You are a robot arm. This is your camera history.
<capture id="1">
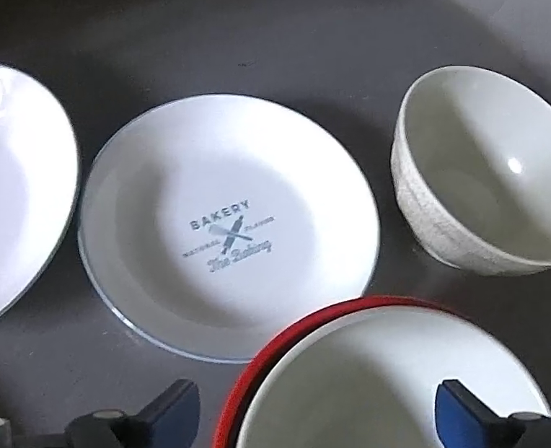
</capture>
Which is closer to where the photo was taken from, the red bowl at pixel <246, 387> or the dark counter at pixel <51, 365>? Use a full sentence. Between the red bowl at pixel <246, 387> and the dark counter at pixel <51, 365>, the one more in the foreground is the red bowl.
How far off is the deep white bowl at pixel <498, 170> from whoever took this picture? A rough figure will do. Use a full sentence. Looking through the camera, the deep white bowl at pixel <498, 170> is about 397 mm away.
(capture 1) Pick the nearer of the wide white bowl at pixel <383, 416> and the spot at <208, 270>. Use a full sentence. Of the spot at <208, 270> and the wide white bowl at pixel <383, 416>, the one nearer the lens is the wide white bowl at pixel <383, 416>.
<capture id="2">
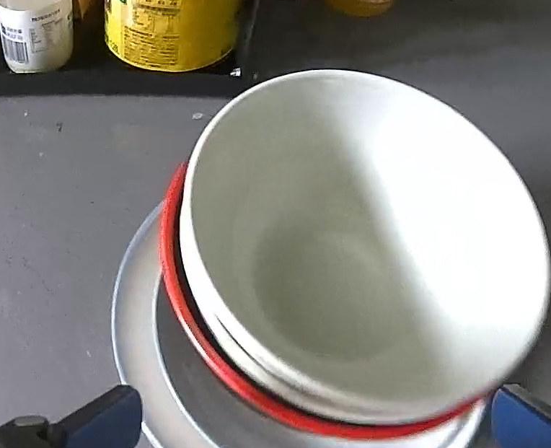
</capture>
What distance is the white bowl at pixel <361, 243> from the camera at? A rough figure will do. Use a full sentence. Along the camera's viewing axis, the white bowl at pixel <361, 243> is 283 mm out.
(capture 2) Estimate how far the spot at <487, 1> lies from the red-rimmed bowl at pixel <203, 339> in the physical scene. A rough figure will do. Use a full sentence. As the crow flies, the red-rimmed bowl at pixel <203, 339> to the spot at <487, 1> is 565 mm.
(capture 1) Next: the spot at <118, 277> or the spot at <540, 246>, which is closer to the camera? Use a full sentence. Of the spot at <118, 277> and the spot at <540, 246>, the lower depth value goes to the spot at <118, 277>.
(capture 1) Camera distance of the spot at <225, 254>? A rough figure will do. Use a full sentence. The camera is separated from the spot at <225, 254> by 329 mm.
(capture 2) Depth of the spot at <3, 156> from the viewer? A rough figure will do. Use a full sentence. The spot at <3, 156> has a depth from the camera of 340 mm.
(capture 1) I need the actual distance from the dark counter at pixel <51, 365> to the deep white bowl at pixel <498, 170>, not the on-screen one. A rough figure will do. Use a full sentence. The distance from the dark counter at pixel <51, 365> to the deep white bowl at pixel <498, 170> is 349 mm.
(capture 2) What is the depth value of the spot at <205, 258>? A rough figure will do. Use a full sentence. Measured from the camera, the spot at <205, 258> is 191 mm away.
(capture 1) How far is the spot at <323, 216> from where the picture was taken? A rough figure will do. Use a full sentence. The camera sees the spot at <323, 216> at a depth of 348 mm.
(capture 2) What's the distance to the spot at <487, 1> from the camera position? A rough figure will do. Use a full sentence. Relative to the camera, the spot at <487, 1> sits at a depth of 573 mm.
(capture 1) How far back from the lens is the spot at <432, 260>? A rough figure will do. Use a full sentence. The spot at <432, 260> lies at roughly 365 mm from the camera.
